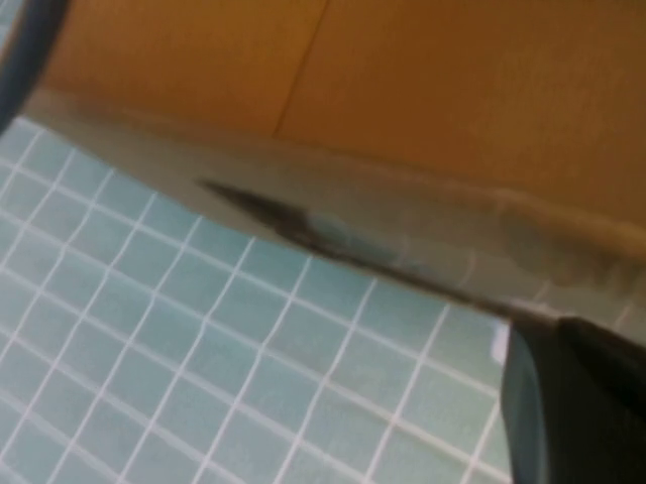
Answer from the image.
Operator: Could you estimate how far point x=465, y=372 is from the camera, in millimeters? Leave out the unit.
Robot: 357
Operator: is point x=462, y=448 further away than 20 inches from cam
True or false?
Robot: False
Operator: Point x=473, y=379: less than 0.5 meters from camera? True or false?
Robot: True
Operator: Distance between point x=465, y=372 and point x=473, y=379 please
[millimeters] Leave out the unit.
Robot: 6
